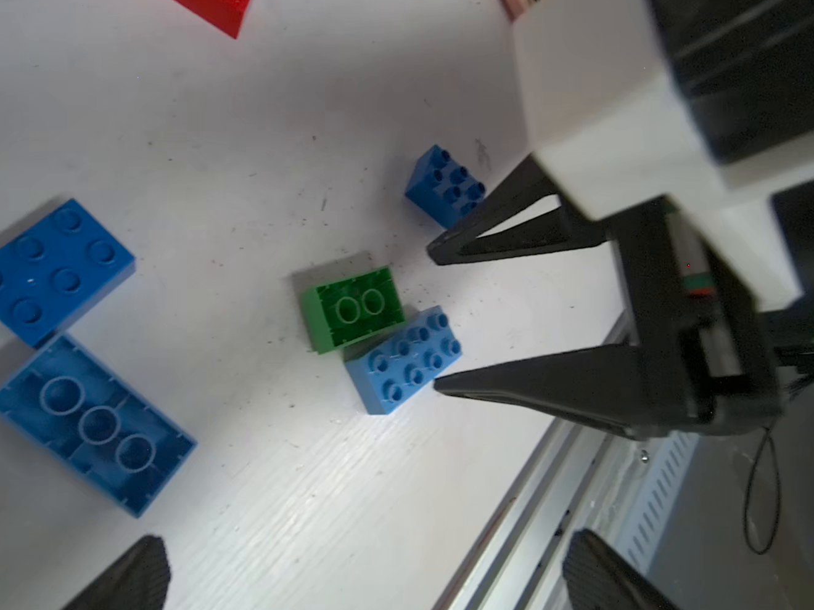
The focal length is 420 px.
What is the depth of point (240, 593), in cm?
18.4
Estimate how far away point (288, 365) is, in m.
0.214
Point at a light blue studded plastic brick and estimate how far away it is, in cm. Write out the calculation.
Location: (411, 358)
Edges: (390, 337), (422, 387)
Apparent size = sqrt((422 - 390)^2 + (387 - 337)^2) = 59 px
Real size: about 3.2 cm
Depth = focal length * real size / apparent size = 420 * 3.2 / 59 = 22.8 cm
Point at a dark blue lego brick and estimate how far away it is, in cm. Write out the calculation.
Location: (66, 402)
Edges: (24, 366), (166, 481)
Apparent size = sqrt((166 - 24)^2 + (481 - 366)^2) = 183 px
Real size: about 6.3 cm
Depth = focal length * real size / apparent size = 420 * 6.3 / 183 = 14.5 cm
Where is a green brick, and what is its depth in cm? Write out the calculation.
Location: (349, 309)
Edges: (307, 323), (397, 295)
Apparent size = sqrt((397 - 307)^2 + (323 - 295)^2) = 94 px
Real size: about 5.3 cm
Depth = focal length * real size / apparent size = 420 * 5.3 / 94 = 23.7 cm
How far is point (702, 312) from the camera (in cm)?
11.1
